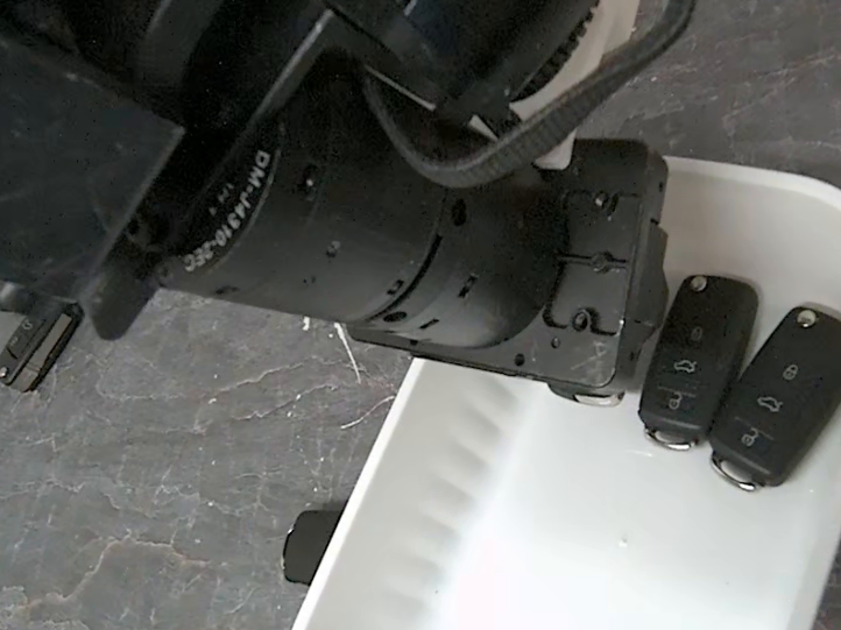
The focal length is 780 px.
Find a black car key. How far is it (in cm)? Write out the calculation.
Position in the image: (798, 376)
Opposite edges: (728, 480), (839, 318)
Size in the image = √((839 − 728)² + (480 − 318)²) = 196 px
True size ≈ 6.9 cm
Depth = focal length × true size / size in the image = 780 × 6.9 / 196 = 27.5 cm
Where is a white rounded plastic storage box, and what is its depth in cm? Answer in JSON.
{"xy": [558, 615], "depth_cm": 30.9}
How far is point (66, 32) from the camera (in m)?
0.11
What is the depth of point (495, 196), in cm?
19.7
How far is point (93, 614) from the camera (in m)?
0.42
